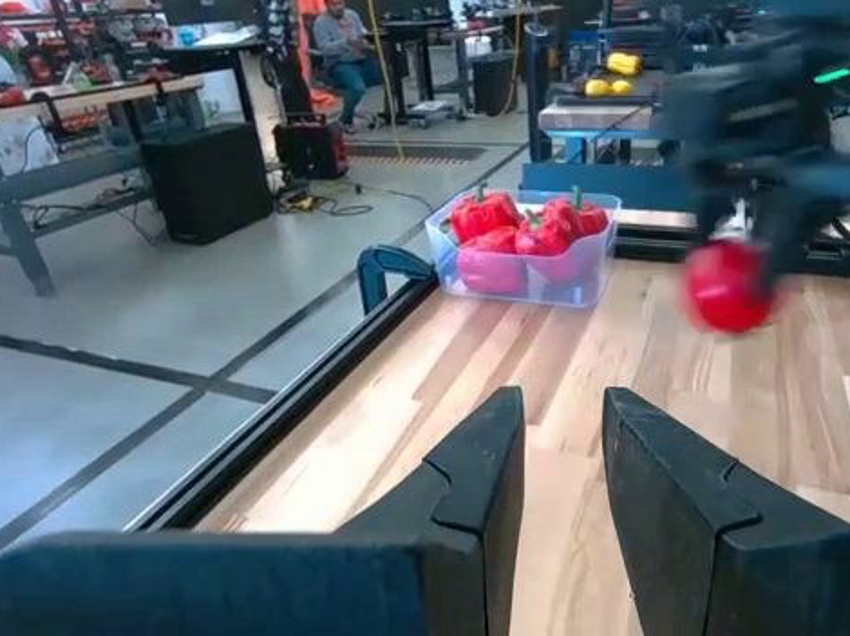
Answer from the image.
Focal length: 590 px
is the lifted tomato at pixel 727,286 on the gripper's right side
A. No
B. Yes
B
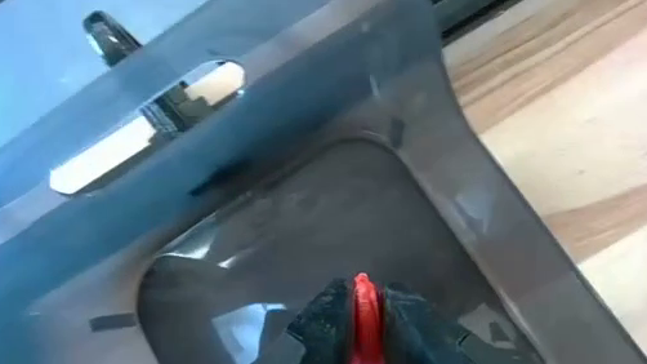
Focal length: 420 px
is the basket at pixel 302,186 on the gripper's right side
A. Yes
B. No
B
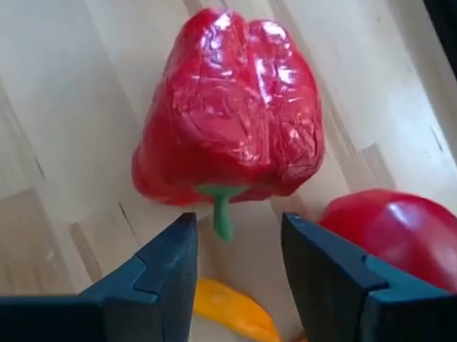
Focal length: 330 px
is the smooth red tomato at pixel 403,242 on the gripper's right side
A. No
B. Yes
B
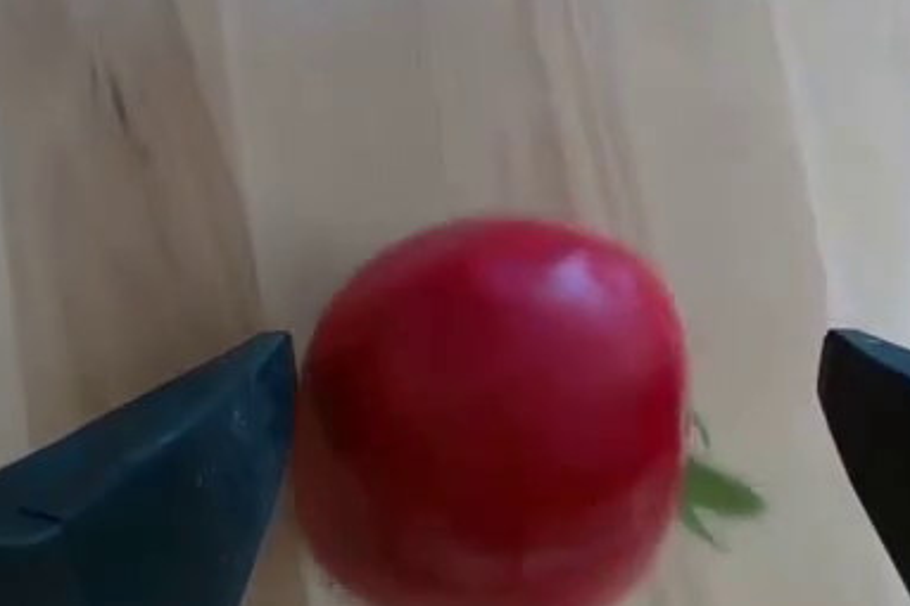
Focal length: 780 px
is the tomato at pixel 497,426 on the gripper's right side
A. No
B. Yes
A
